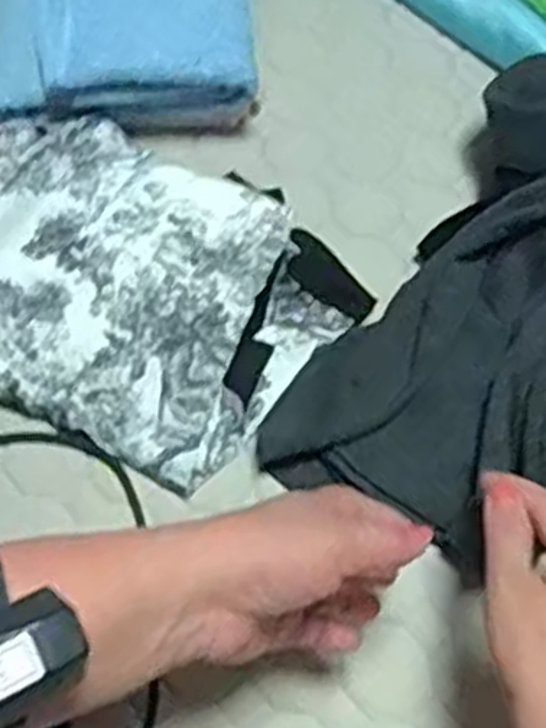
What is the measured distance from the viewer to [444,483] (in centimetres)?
57.9

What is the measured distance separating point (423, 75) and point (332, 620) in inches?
17.08

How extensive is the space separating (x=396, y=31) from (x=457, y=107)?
9.2 cm

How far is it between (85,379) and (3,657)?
277 mm

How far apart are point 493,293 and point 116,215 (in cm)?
23.9

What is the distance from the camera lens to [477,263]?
1.960 feet

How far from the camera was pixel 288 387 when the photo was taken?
0.62 meters

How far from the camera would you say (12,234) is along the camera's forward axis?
631mm

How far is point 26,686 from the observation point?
1.066 ft

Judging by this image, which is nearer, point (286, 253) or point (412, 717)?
point (412, 717)

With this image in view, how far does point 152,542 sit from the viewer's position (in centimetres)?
40.1

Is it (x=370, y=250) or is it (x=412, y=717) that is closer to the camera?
(x=412, y=717)

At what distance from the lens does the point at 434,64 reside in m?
0.77

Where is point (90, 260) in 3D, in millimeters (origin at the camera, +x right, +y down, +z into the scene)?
(-114, -65, 611)

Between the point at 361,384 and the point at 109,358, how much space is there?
0.504 ft

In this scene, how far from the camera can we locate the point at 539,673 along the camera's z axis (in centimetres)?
43.4

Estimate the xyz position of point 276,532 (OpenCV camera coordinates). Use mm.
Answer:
(1, 67, 422)

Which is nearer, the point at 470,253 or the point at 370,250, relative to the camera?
the point at 470,253

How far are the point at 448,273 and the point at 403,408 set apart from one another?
0.09m

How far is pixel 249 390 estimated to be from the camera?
0.62 metres

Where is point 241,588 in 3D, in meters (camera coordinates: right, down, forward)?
(-0.013, 0.087, 0.408)
